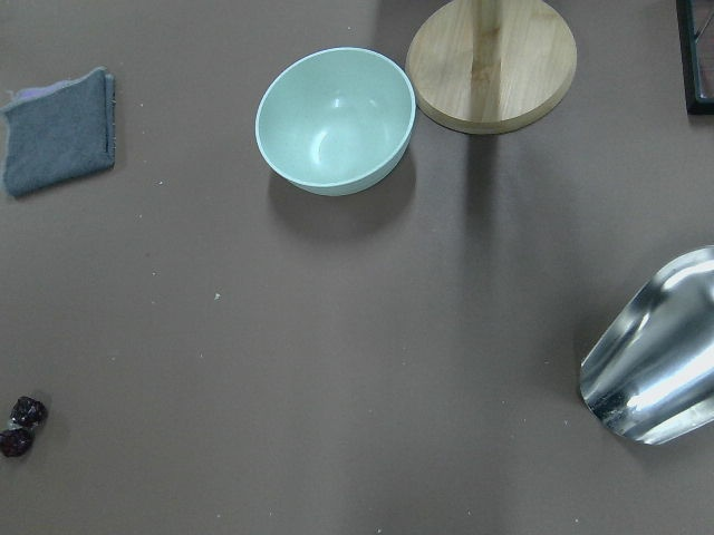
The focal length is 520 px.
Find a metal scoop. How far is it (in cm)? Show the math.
Position in the image: (648, 372)
Opposite edges: (647, 283), (647, 443)
Size in pixels = 443 - 283 = 160 px
Actual size: about 10.5 cm
Depth = focal length * actual size / size in pixels = 520 * 10.5 / 160 = 34.1 cm
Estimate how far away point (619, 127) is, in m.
0.425
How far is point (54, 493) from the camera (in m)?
0.423
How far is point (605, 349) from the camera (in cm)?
35.1
